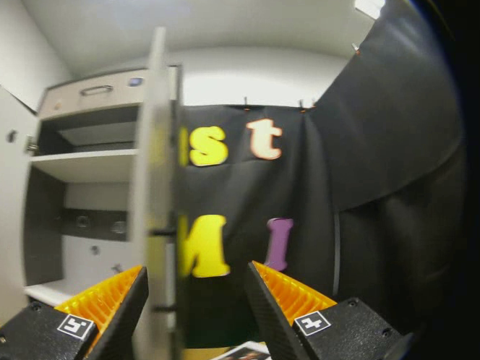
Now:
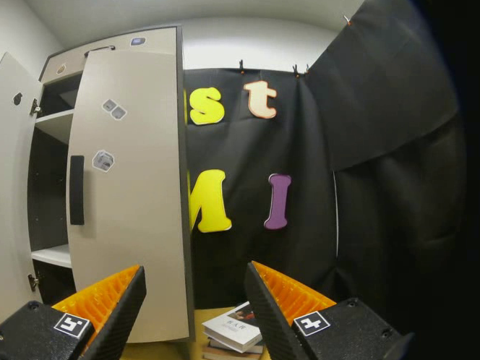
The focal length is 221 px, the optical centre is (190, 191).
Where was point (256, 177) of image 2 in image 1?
[257, 221]
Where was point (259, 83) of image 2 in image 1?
[263, 121]
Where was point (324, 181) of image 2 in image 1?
[326, 223]
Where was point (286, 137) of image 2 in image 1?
[289, 179]
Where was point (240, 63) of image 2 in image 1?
[244, 99]
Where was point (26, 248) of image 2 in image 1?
[21, 285]
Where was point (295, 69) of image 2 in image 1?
[301, 103]
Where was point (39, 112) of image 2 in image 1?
[35, 150]
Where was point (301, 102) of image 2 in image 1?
[306, 140]
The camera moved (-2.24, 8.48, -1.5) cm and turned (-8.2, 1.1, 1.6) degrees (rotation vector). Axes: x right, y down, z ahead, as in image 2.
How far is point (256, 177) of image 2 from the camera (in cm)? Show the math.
In image 1: (257, 221)
Lens distortion: too large to triangulate
Depth by eye ≈ 97.4 cm
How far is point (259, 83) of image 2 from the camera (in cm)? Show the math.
In image 1: (263, 121)
Lens distortion: too large to triangulate
Depth by eye ≈ 101.9 cm
